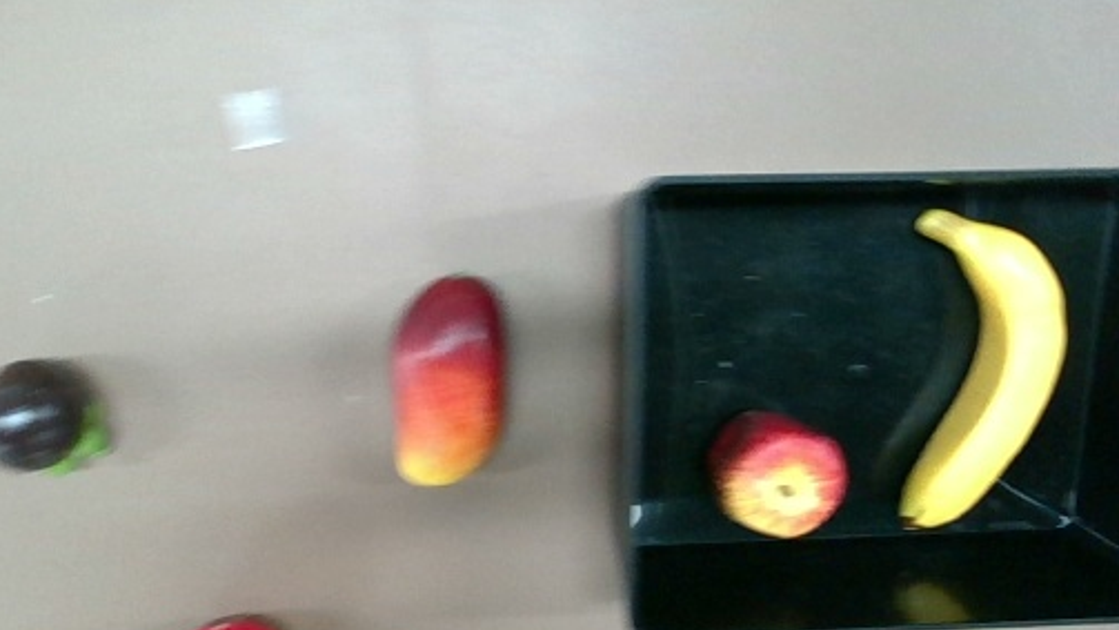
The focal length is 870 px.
Query: Tapping the apple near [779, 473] on its right side as the camera sees it: will that move the apple away from the banana?
Result: Yes.
Query: Would it be wrong to deny that the banana is to the left of the apple, from the camera's perspective?
Result: No.
